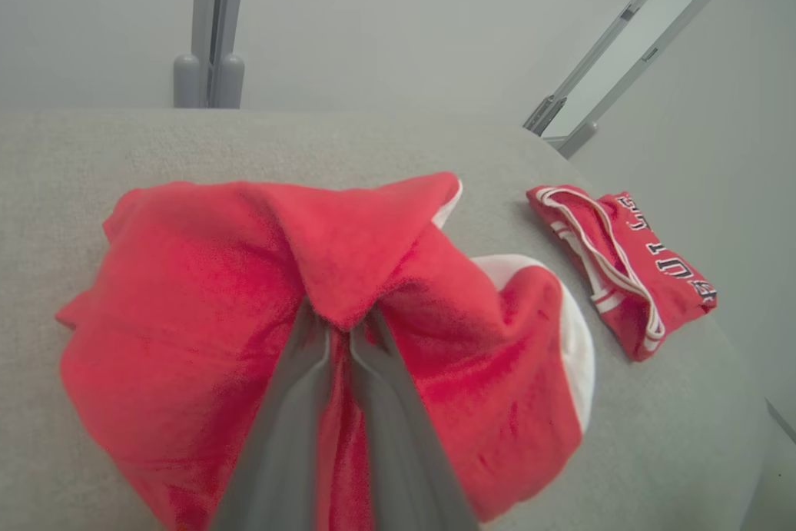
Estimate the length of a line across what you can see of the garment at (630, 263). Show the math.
Real span ≈ 15.0 cm
Edges: (577, 187), (676, 329)
Span in the image = √((676 − 577)² + (329 − 187)²) = 173 px
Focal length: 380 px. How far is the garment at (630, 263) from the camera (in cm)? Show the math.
Distance = focal length × real span / span in the image = 380 × 15.0 / 173 = 32.9 cm
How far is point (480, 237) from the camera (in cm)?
32.4
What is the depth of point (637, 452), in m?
0.27
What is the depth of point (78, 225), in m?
0.19
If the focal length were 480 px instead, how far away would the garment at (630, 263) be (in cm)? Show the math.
Distance = focal length × real span / span in the image = 480 × 15.0 / 173 = 41.6 cm
